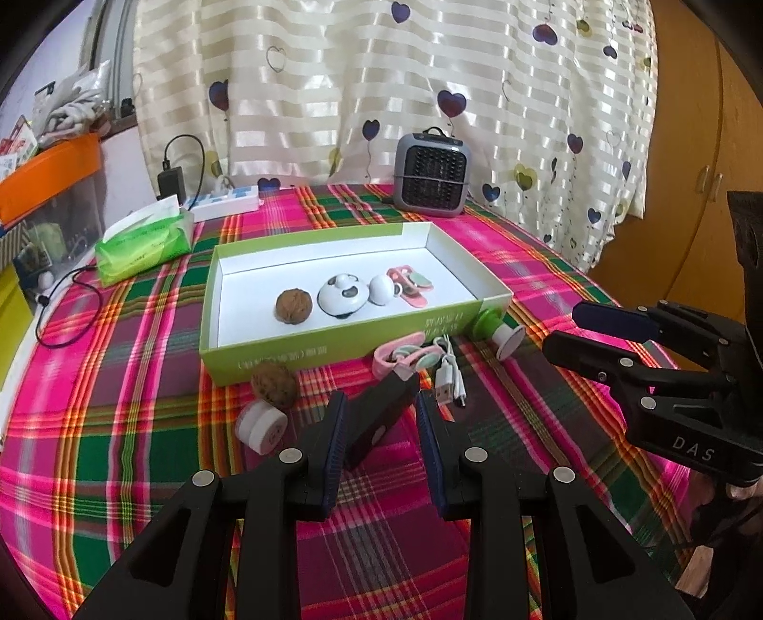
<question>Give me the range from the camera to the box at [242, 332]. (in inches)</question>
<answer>8.4in</answer>
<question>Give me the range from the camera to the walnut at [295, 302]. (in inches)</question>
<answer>8.5in</answer>
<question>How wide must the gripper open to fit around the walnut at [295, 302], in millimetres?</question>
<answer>29mm</answer>
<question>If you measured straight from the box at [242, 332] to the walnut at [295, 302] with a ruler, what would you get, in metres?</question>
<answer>0.050m</answer>
